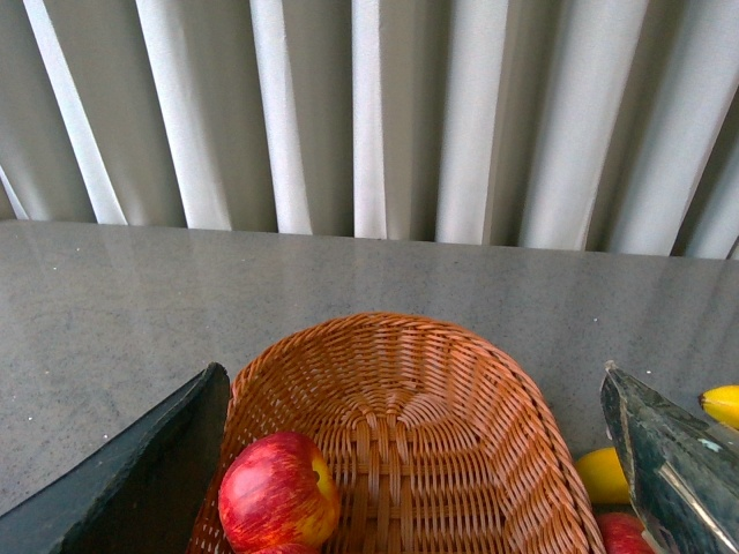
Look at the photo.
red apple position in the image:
<276, 494>
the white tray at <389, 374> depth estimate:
no white tray visible
